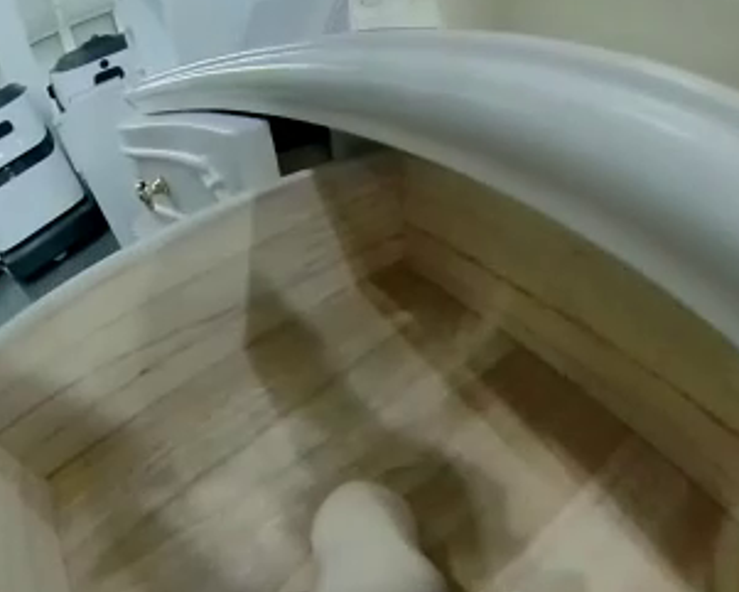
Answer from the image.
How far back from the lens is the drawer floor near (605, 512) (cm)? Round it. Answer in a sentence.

The camera is separated from the drawer floor near (605, 512) by 11 centimetres.

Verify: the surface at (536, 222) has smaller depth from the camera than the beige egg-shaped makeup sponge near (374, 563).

No.

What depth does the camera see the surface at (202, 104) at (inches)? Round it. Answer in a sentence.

The surface at (202, 104) is at a depth of 10 inches.

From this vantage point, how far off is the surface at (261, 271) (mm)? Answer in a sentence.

The camera sees the surface at (261, 271) at a depth of 191 millimetres.

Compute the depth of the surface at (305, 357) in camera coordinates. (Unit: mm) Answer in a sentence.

From the viewpoint of this photo, the surface at (305, 357) is 193 millimetres away.

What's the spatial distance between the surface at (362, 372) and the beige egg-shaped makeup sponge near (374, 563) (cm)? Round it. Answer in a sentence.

distance from the surface at (362, 372) to the beige egg-shaped makeup sponge near (374, 563) is roughly 10 centimetres

